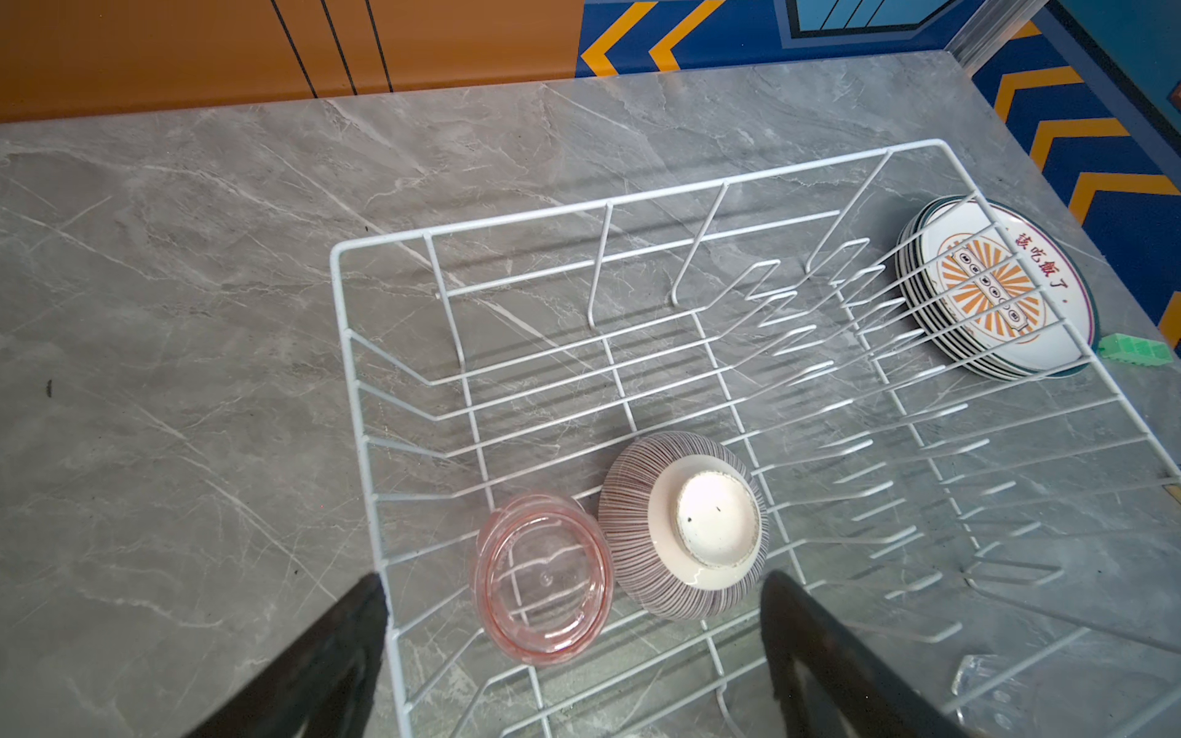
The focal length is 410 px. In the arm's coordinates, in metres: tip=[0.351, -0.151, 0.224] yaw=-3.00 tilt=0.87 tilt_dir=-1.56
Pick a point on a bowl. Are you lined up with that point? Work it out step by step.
Bowl: at (683, 523)
Where the gripper would land if it went straight down: (528, 566)
Offset right in the image: about 0.081 m
Offset up in the image: about 0.022 m
Image right, in the arm's axes = (cos(yaw), sin(yaw)) = (cos(-3.00), sin(-3.00)) = (-0.990, -0.141)
Image up, in the arm's axes = (-sin(yaw), cos(yaw)) = (0.141, -0.990)
Move = offset right * image right + offset up * image up = 0.081 * (-0.990, -0.141) + 0.022 * (0.141, -0.990) = (-0.077, -0.033) m
Target = tip + move = (0.351, -0.151) + (-0.077, -0.033) = (0.274, -0.184) m
Distance to move = sqrt((-0.077)^2 + (-0.033)^2) = 0.084 m
Lined up (within 0.02 m)? 0.084 >= 0.02, so no
